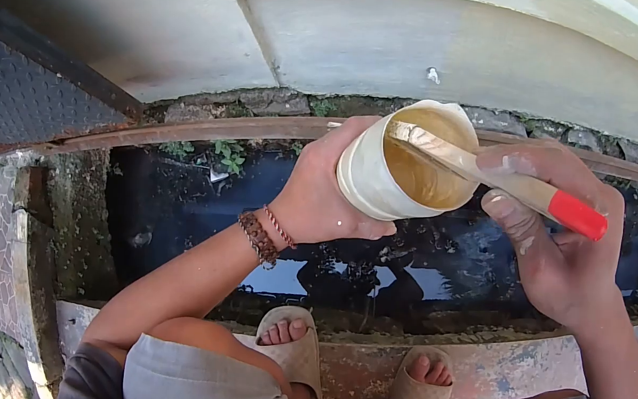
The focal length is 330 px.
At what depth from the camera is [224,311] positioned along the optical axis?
757mm

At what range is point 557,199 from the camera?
0.116 m

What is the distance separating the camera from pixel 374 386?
51.7 cm

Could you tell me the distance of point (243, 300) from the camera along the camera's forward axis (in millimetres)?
790

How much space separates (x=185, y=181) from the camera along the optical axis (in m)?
0.946

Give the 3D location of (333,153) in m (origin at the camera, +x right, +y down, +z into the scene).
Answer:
(0.012, -0.039, 0.275)

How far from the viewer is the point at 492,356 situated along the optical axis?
506 millimetres

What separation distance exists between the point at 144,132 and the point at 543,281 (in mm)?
672

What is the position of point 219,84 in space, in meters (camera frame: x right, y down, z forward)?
(-0.213, -0.254, 0.661)

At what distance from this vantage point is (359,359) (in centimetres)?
53.0

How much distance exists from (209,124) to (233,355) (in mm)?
449

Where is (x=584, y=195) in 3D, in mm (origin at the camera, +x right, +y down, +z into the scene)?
(123, -6, 115)

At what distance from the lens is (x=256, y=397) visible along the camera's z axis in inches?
7.84

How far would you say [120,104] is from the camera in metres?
0.424
